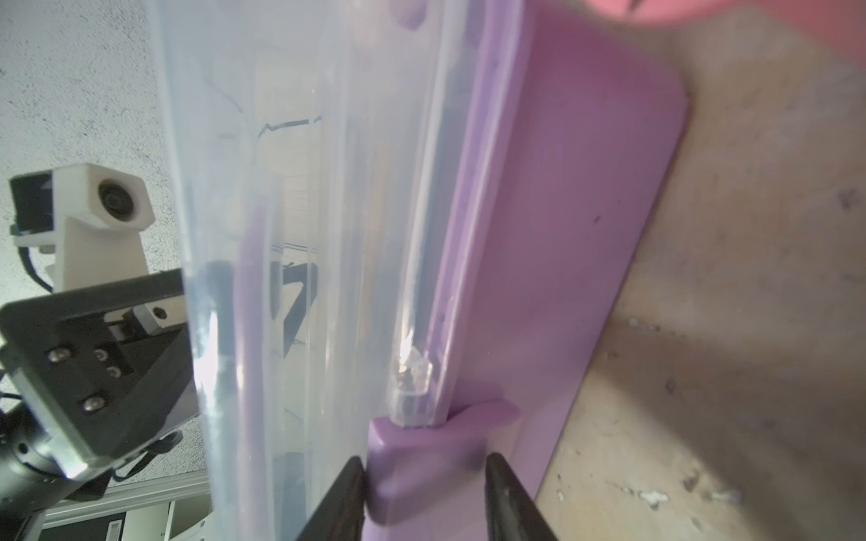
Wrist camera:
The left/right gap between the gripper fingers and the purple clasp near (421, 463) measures 0.2 cm to the left.
